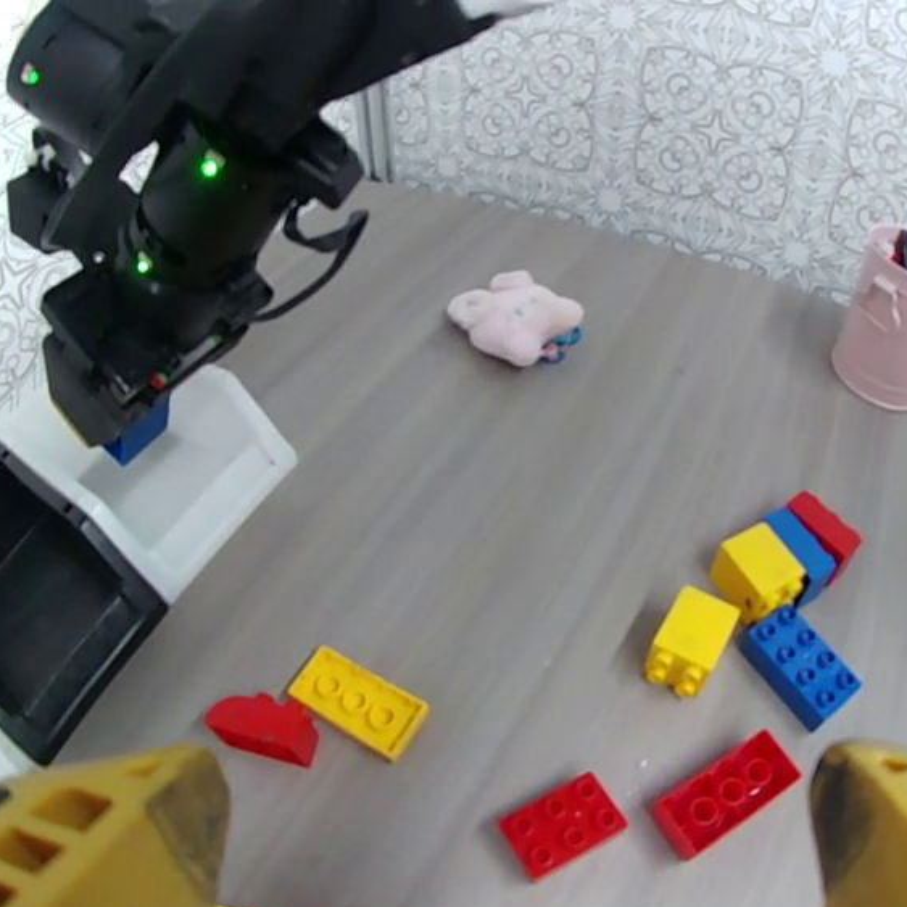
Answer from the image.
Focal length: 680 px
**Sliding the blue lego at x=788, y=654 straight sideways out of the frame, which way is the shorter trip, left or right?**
Right

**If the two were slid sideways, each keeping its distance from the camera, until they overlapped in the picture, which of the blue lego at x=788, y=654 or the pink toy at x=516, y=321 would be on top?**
The blue lego

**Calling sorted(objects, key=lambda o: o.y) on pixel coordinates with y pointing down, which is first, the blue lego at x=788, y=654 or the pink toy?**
The pink toy

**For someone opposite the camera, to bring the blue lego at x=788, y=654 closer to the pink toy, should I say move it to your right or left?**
Right

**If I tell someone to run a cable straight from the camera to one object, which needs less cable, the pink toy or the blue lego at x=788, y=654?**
The blue lego

